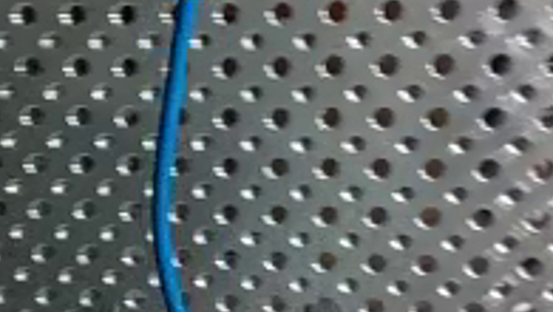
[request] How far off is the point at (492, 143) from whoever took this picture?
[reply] roughly 13.2 inches
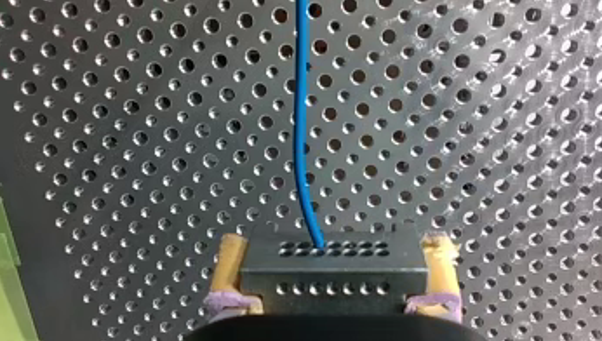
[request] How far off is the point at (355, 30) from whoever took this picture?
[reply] roughly 11.8 inches
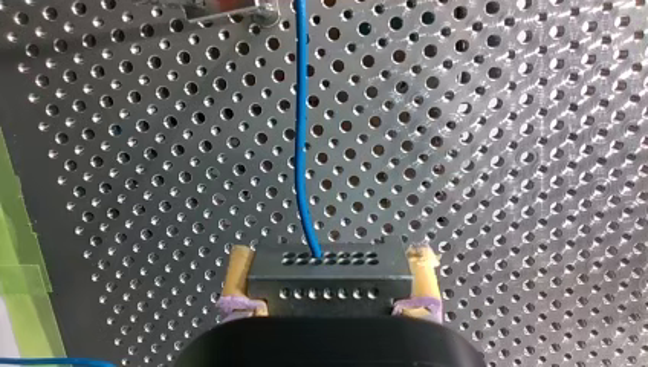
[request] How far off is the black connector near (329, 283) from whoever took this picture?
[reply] roughly 4.5 inches
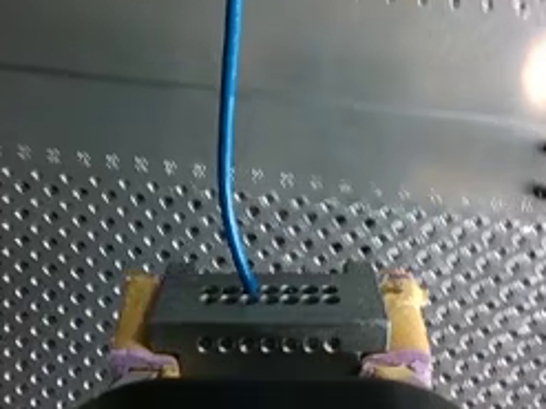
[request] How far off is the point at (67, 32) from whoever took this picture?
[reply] roughly 16.7 inches
